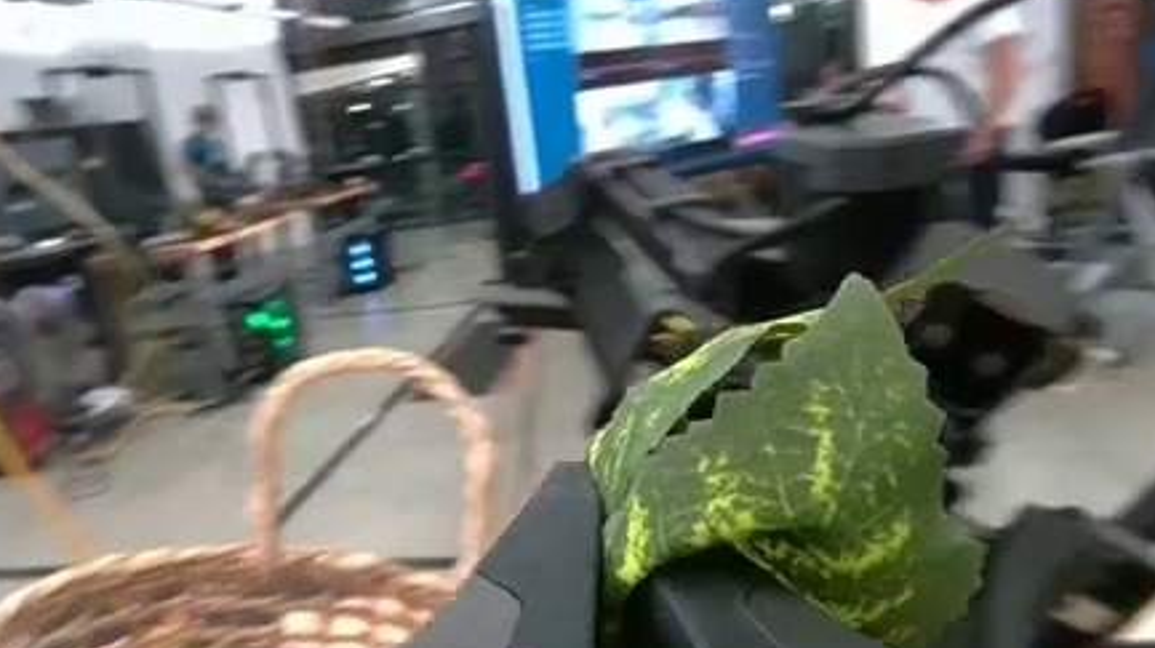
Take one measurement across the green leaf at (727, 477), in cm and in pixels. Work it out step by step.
Real size ≈ 3.6 cm
Endpoints: (598, 491), (946, 455)
Size in the image = √((946 − 598)² + (491 − 455)²) = 350 px
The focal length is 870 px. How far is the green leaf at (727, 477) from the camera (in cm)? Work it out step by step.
Distance = focal length × real size / size in the image = 870 × 3.6 / 350 = 8.9 cm
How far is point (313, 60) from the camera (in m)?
5.593
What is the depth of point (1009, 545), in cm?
25.1
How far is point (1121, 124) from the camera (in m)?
3.555
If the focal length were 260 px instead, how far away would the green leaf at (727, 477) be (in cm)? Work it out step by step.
Distance = focal length × real size / size in the image = 260 × 3.6 / 350 = 2.7 cm
